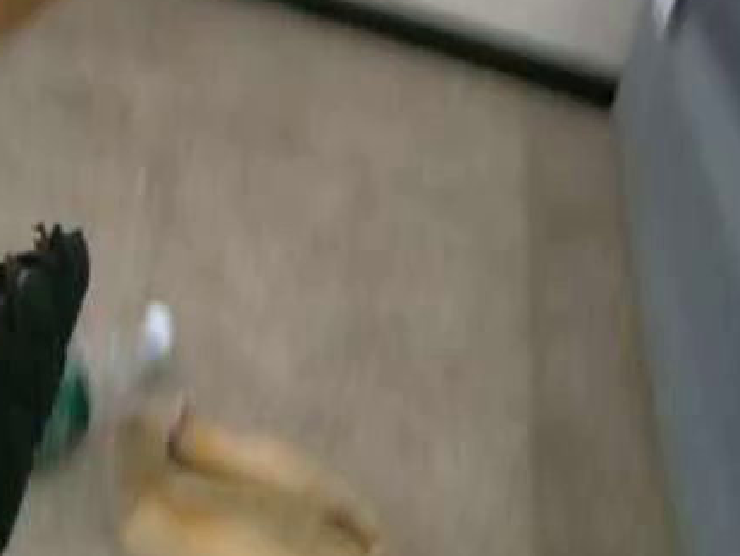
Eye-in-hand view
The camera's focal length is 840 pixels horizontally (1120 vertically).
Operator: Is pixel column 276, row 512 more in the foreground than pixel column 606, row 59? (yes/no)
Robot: Yes
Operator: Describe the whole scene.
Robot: This is a blurry view looking down at a beige-brown floor with a few things lying on it. A crumpled tan object and what looks like a clear bottle with a white cap are near the bottom left, beside a black gripper part at the edge. A grey surface runs down the right side, and a pale surface with a dark edge is at the top.
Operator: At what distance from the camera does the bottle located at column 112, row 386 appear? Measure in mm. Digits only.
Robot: 652
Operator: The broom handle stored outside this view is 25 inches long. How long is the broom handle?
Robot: 25 inches
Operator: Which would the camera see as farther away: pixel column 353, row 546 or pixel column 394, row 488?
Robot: pixel column 394, row 488
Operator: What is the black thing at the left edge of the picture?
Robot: It looks like part of the robot's gripper.
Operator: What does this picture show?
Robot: It shows a blurry view of a beige-brown floor with some litter-like items on it and a grey surface to one side.
